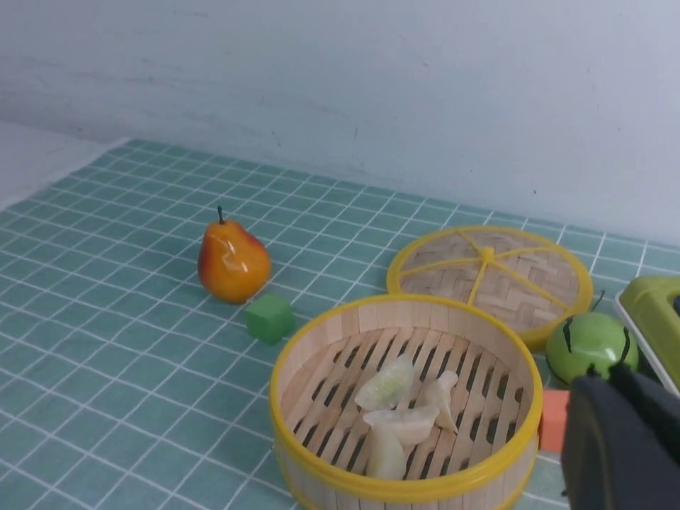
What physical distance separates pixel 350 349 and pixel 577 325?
0.207 metres

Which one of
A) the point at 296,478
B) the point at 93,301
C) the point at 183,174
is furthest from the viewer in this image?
the point at 183,174

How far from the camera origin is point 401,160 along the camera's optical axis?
35.57 inches

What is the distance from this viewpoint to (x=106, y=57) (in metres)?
1.103

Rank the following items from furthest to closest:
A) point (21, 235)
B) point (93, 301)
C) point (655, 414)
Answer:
point (21, 235) → point (93, 301) → point (655, 414)

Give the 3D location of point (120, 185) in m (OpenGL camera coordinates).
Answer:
(-0.348, 0.111, -1.035)

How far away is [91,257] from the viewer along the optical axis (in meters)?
0.854

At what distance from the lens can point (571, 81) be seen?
2.422ft

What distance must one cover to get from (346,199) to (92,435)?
0.481m

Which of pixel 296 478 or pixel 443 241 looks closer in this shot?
pixel 296 478

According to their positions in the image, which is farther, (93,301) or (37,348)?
(93,301)

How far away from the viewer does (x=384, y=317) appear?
622 mm

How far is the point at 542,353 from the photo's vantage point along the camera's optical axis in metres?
0.625

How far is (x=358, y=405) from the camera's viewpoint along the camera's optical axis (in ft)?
1.819

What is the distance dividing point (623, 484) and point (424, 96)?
31.41 inches

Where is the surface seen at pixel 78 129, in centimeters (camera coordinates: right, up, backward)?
(-49.5, 23.9, -124.1)

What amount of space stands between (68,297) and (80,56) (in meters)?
0.549

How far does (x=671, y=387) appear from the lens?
1.640 feet

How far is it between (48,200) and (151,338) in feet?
1.428

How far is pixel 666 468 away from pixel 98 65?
1.191 metres

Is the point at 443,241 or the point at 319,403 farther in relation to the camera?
the point at 443,241

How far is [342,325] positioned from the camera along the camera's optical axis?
61.3cm

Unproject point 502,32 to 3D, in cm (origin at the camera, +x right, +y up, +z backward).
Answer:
(18.9, 25.8, -75.1)
